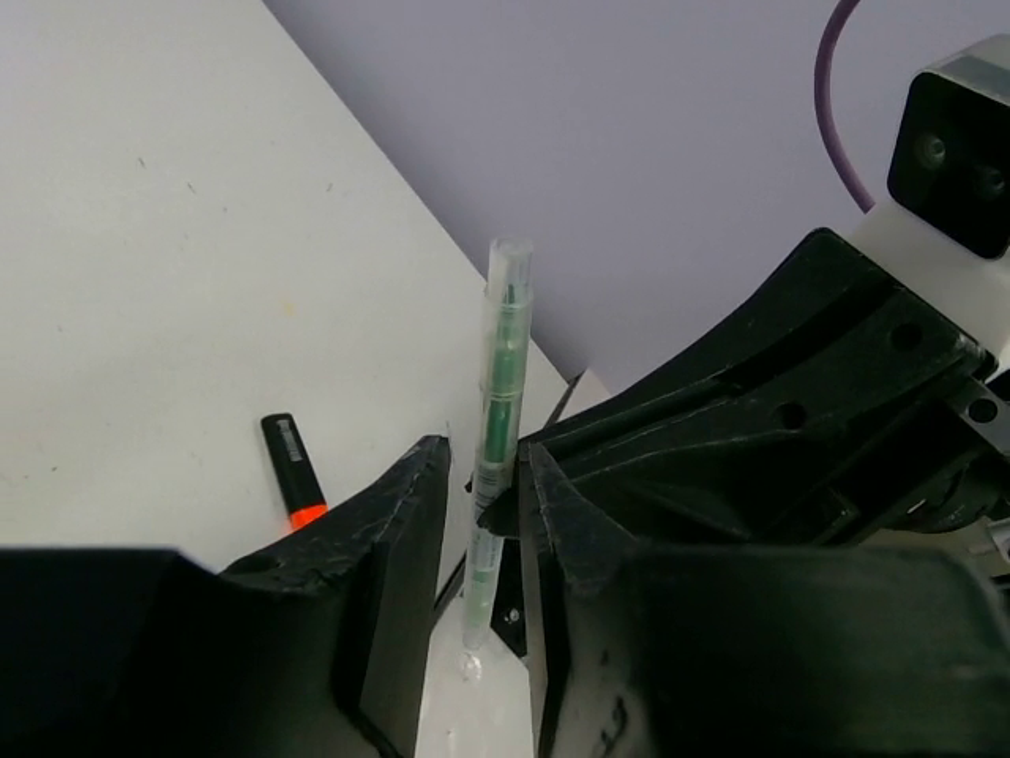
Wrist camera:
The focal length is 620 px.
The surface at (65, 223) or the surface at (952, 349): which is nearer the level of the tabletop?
surface at (65, 223)
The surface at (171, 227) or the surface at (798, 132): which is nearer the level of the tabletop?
surface at (171, 227)
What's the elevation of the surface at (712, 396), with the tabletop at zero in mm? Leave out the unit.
323
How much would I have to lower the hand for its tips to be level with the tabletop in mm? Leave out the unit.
285
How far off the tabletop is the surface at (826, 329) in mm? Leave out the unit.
353
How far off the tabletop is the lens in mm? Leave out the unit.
382
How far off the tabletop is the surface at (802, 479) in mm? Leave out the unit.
332
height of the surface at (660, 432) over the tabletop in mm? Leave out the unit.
314
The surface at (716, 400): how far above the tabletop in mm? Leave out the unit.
324
